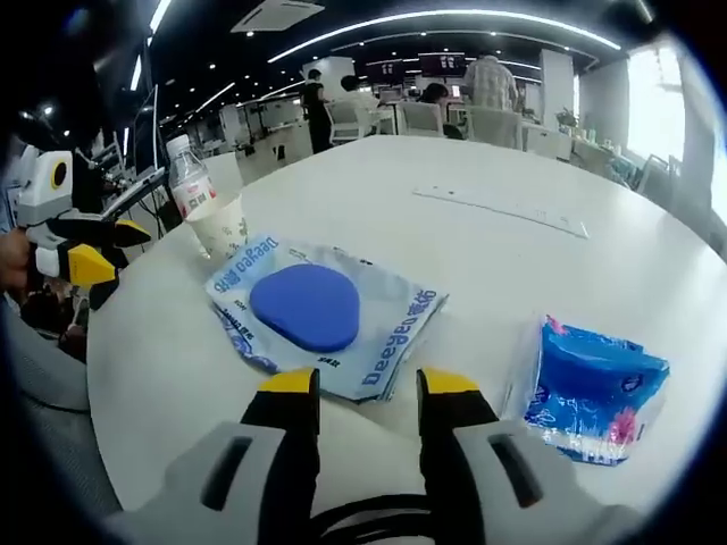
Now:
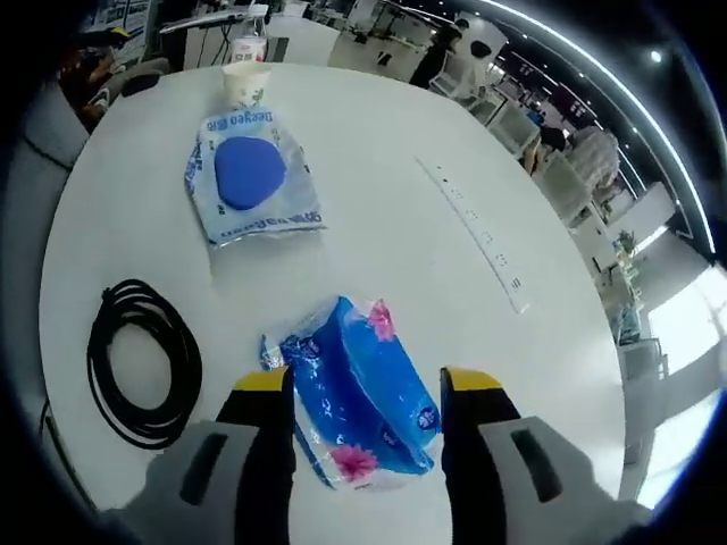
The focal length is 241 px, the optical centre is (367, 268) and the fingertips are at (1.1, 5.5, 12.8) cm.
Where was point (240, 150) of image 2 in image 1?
[277, 289]
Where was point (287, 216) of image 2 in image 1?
[405, 314]
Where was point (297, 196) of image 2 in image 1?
[387, 291]
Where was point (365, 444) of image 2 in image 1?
[617, 408]
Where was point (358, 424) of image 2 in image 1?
[600, 399]
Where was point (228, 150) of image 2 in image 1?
[264, 297]
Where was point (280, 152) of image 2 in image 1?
[320, 265]
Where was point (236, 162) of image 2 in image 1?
[288, 303]
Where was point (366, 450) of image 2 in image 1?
[623, 410]
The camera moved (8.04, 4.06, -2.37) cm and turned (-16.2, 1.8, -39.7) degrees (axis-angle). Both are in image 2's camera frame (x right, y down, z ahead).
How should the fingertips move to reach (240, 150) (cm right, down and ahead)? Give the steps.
In image 1: (277, 289)
Lens distortion: too large to triangulate
Depth by eye ≈ 21.6 cm
Right of the camera ≈ -14.1 cm
Down from the camera ≈ -13.1 cm
From the fingertips = (right, down, depth) - fingertips = (-14.1, -13.1, 21.6) - (1.1, 5.5, 12.8) = (-15.2, -18.6, 8.8) cm
Between the fingers? no
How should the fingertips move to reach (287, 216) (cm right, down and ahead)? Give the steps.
In image 1: (405, 314)
Lens distortion: small
Corrected for the turn = (405, 314) rotated by (16.2, -1.8, 39.7) degrees = (382, 261)
Parallax in x = 382 - 287 = 95 px
Pixels from centre = 382 - 367 = 15 px
Depth = (focal length * move right - pixels from centre * move ahead) / parallax = (241 * 8.04 - 15 * (-2.37)) / 95 = (1937.64 - (-35.55)) / 95 = 1973.19 / 95 = 20.8 cm
Right of the camera ≈ -7.3 cm
Down from the camera ≈ -4.7 cm
From the fingertips = (right, down, depth) - fingertips = (-7.3, -4.7, 20.8) - (1.1, 5.5, 12.8) = (-8.4, -10.2, 8.0) cm
Between the fingers? no
